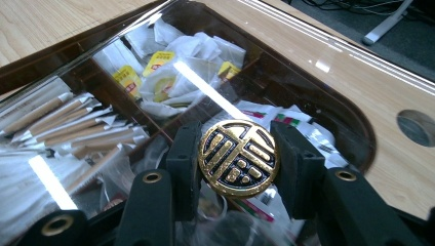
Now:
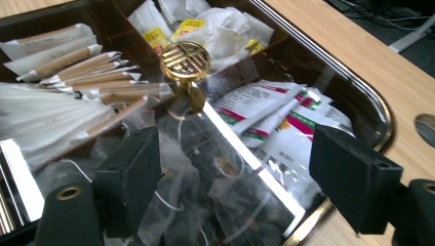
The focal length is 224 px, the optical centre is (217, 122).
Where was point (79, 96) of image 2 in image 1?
[51, 154]
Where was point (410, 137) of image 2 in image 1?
[394, 136]
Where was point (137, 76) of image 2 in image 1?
[111, 120]
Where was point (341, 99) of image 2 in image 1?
[320, 113]
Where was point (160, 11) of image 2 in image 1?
[129, 48]
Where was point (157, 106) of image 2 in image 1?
[132, 152]
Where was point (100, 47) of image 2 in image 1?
[71, 95]
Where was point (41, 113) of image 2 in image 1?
[12, 178]
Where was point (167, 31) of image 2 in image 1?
[138, 66]
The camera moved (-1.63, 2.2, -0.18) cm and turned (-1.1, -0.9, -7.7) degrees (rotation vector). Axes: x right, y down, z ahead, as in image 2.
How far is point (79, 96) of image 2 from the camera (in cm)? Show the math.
Same point in image 1: (51, 154)
Lens distortion: small
Corrected for the turn = (51, 154) rotated by (1.1, 0.9, 7.7) degrees = (54, 127)
Shift in y = 127 − 96 = 31 px
Pixels from centre = 127 − 122 = 5 px
Depth = (focal length × move down − pixels from centre × move ahead) / shift = (224 × 2.2 − 5 × (-0.18)) / 31 = (492.8 − (-0.9)) / 31 = 493.7 / 31 = 15.9 cm
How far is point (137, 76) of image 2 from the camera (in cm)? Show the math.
Same point in image 1: (111, 120)
Lens distortion: small
Corrected for the turn = (111, 120) rotated by (1.1, 0.9, 7.7) degrees = (117, 102)
Shift in y = 102 − 76 = 26 px
Pixels from centre = 102 − 122 = -20 px
Depth = (focal length × move down − pixels from centre × move ahead) / shift = (224 × 2.2 − (-20) × (-0.18)) / 26 = (492.8 − 3.6) / 26 = 489.2 / 26 = 18.8 cm
